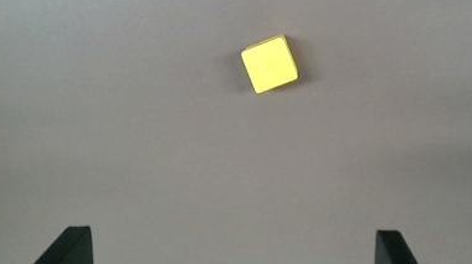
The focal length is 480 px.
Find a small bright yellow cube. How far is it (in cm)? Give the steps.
Position in the image: (268, 60)
Edge pixels: (261, 41), (278, 86)
Size in pixels = √((278 - 261)² + (86 - 41)²) = 48 px
Real size ≈ 5.3 cm
Distance from the camera = focal length × real size / size in pixels = 480 × 5.3 / 48 = 53.0 cm
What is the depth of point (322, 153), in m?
0.59
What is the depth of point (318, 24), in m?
0.56
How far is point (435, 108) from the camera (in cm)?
56.9
